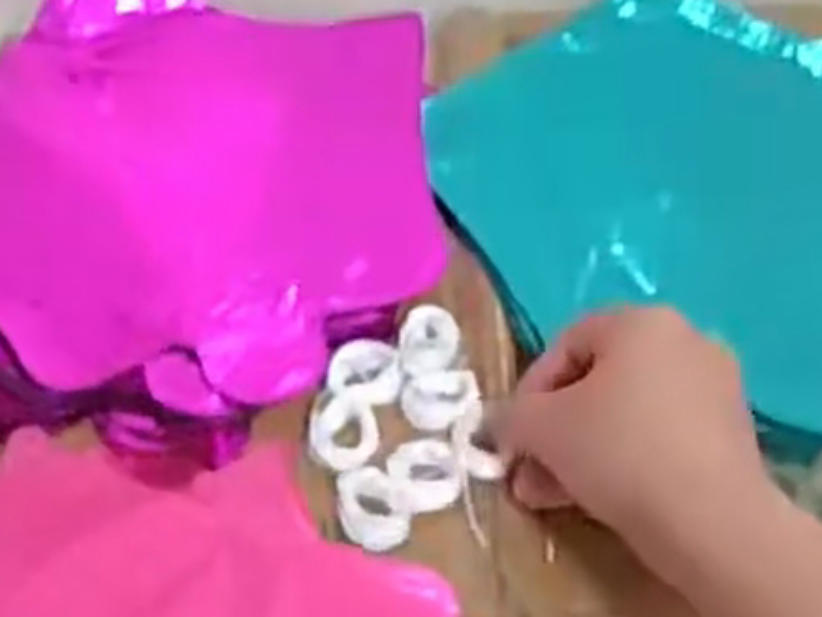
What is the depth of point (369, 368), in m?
0.49
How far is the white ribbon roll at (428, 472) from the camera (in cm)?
46.4
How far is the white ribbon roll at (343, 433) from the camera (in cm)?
48.0
